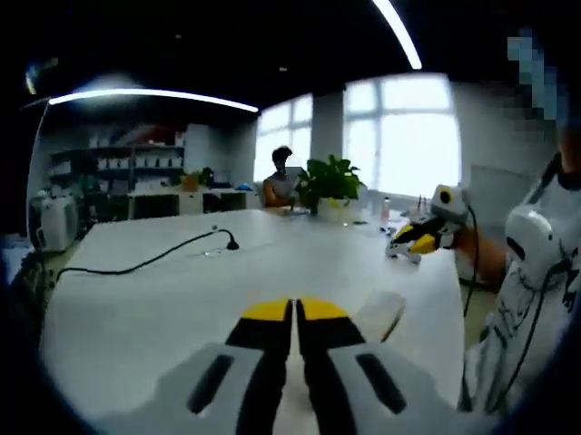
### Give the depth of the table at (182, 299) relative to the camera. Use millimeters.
262 mm

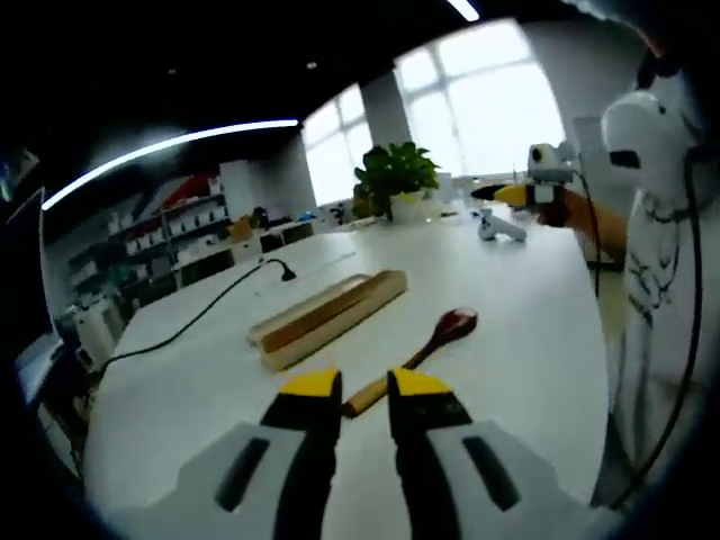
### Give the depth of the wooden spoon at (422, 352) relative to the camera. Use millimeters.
205 mm

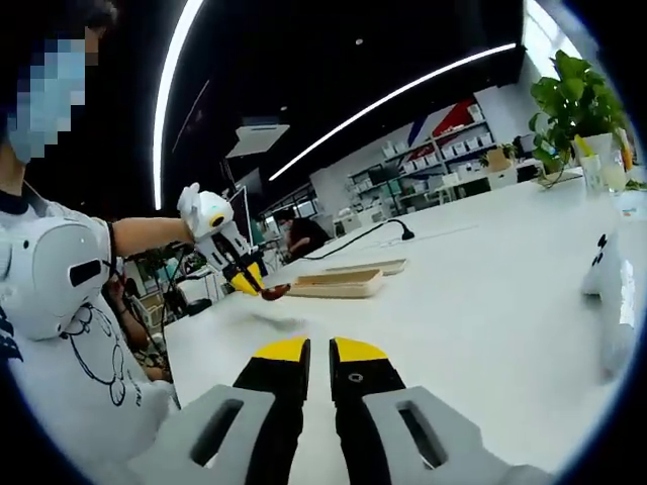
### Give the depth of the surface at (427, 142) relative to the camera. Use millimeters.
4103 mm

